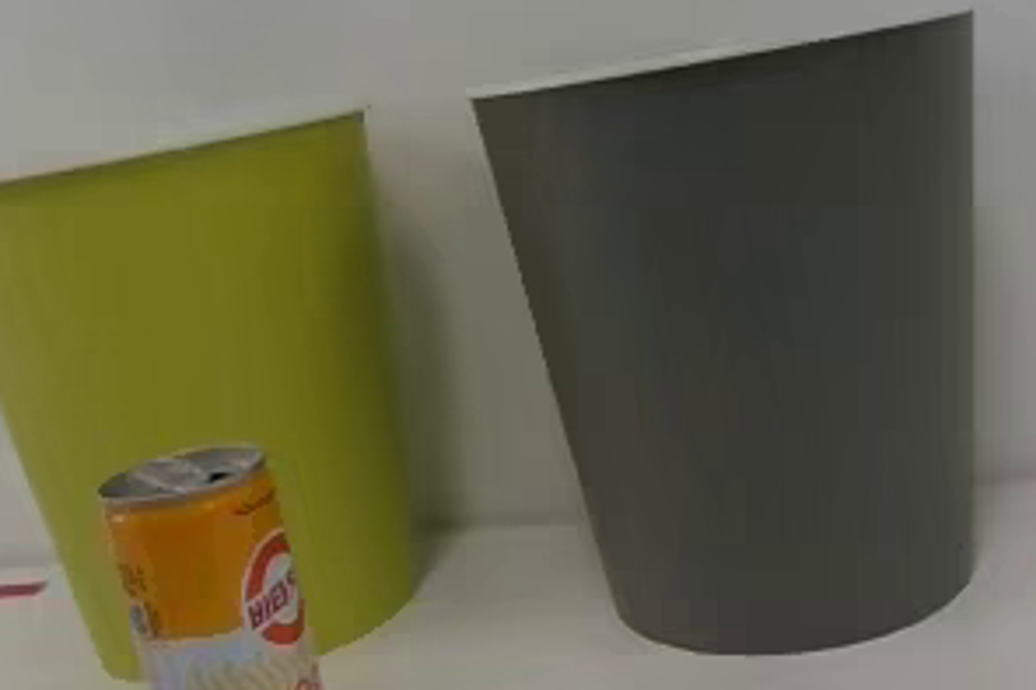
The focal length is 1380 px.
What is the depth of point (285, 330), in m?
0.570
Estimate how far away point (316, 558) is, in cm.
60.4
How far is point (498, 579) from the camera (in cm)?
66.8
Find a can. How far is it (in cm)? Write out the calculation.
Pixel: (218, 614)
Edge pixels: (152, 685), (308, 646)
Size in the image = √((308 - 152)² + (685 - 646)²) = 161 px
Physical size ≈ 4.8 cm
Distance = focal length × physical size / size in the image = 1380 × 4.8 / 161 = 41.1 cm
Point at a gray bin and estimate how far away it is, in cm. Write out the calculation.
Pixel: (761, 334)
Edge pixels: (555, 386), (969, 318)
Size in the image = √((969 - 555)² + (386 - 318)²) = 420 px
Physical size ≈ 16.3 cm
Distance = focal length × physical size / size in the image = 1380 × 16.3 / 420 = 53.6 cm
